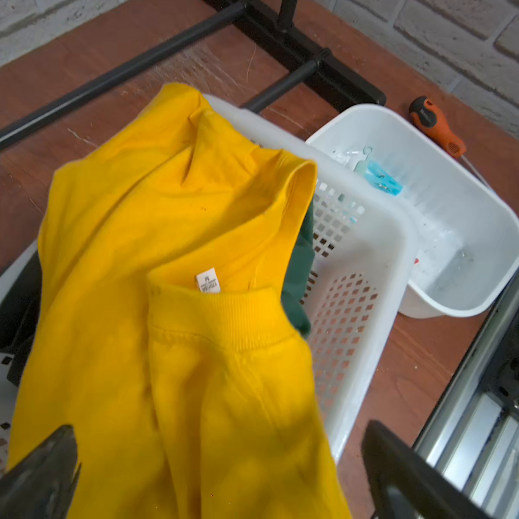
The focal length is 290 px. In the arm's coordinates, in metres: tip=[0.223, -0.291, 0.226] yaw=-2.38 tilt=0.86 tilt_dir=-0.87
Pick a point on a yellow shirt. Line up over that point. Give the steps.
Yellow shirt: pixel (174, 372)
Spot straight below the gripper: (218, 425)
Offset right in the picture ~ -0.020 m
Offset up in the picture ~ 0.021 m
Picture right, in the arm's axes = (cos(yaw), sin(yaw)) = (cos(-2.38), sin(-2.38)) = (-0.724, -0.690)
Picture up, in the arm's axes = (-sin(yaw), cos(yaw)) = (0.690, -0.724)
Move = offset right * picture right + offset up * picture up = -0.020 * (-0.724, -0.690) + 0.021 * (0.690, -0.724) = (0.029, -0.001) m
Target = tip + move = (0.223, -0.291) + (0.029, -0.001) = (0.252, -0.292) m
Length of the move = sqrt(0.029**2 + (-0.001)**2) = 0.029 m
Already lined up (within 0.02 m)? 0.029 >= 0.02, so no
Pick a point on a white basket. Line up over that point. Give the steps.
White basket: pixel (472, 235)
Spot straight below the gripper: (218, 425)
Offset right in the picture ~ 0.328 m
Offset up in the picture ~ 0.183 m
Picture right, in the arm's axes = (cos(yaw), sin(yaw)) = (cos(-2.38), sin(-2.38)) = (-0.724, -0.690)
Picture up, in the arm's axes = (-sin(yaw), cos(yaw)) = (0.690, -0.724)
Move = offset right * picture right + offset up * picture up = 0.328 * (-0.724, -0.690) + 0.183 * (0.690, -0.724) = (-0.111, -0.359) m
Target = tip + move = (0.223, -0.291) + (-0.111, -0.359) = (0.112, -0.650) m
Length of the move = sqrt((-0.111)**2 + (-0.359)**2) = 0.376 m
Already lined up (within 0.02 m)? 0.376 >= 0.02, so no
